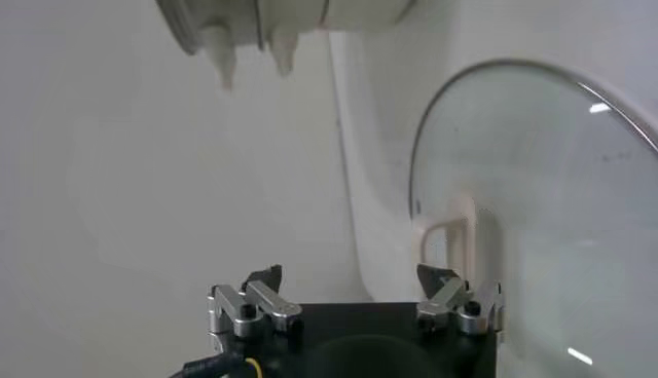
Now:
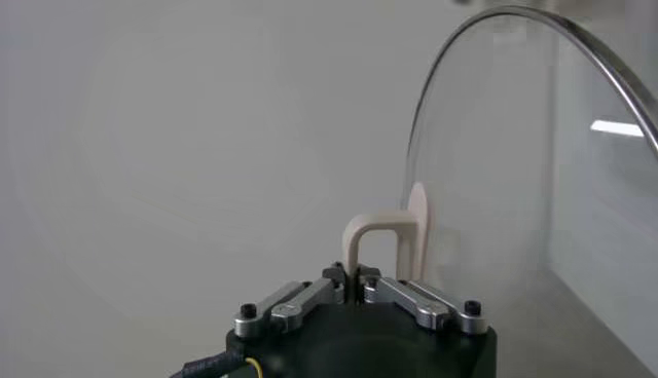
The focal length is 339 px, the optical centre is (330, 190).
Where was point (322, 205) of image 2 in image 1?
[145, 255]
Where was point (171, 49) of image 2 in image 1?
out of view
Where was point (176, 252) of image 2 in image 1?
out of view
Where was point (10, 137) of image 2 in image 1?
out of view
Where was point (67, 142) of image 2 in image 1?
out of view
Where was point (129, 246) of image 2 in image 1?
out of view
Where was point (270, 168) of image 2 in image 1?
[82, 220]
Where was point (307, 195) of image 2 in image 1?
[128, 246]
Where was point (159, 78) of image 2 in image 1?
out of view
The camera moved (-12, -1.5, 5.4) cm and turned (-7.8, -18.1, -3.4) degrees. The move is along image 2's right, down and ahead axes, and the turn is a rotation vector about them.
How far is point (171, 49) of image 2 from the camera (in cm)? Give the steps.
Same point in image 1: out of view, so can't triangulate
Depth ≈ 62.0 cm
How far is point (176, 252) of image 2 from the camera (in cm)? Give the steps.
Same point in image 1: out of view, so can't triangulate
Depth ≈ 69.7 cm
